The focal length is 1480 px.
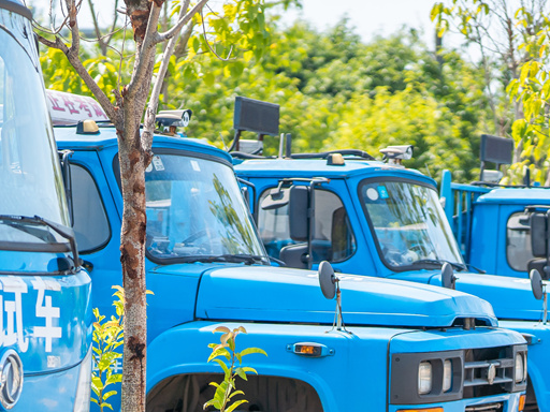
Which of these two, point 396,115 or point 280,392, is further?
point 396,115

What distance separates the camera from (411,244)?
34.4 feet

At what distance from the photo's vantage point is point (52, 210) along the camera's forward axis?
19.4ft

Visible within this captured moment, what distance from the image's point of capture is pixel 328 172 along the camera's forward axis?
414 inches

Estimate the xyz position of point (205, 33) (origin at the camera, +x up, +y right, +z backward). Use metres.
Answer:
(1.25, -0.50, -10.83)

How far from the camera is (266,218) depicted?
10725 millimetres

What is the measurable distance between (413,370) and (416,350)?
11 cm

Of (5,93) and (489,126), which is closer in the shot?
(5,93)

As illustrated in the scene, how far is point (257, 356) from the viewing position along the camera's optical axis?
26.5 feet

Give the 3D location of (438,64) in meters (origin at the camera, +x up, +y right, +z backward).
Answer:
(2.74, 3.17, -28.53)

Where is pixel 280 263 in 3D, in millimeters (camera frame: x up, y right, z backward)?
(-372, 39, -9582)

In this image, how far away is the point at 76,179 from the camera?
865cm

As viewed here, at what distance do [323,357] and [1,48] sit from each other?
2837 millimetres

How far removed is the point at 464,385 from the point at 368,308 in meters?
0.71

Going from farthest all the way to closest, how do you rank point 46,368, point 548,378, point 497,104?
point 497,104, point 548,378, point 46,368

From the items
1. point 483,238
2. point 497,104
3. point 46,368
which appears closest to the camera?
point 46,368

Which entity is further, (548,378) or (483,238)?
(483,238)

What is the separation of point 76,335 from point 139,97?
1700 mm

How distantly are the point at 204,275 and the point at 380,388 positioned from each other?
4.29ft

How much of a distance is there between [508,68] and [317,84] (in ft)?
45.0

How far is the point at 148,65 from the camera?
23.6 feet

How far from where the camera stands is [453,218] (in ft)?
42.4

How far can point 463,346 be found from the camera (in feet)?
26.5
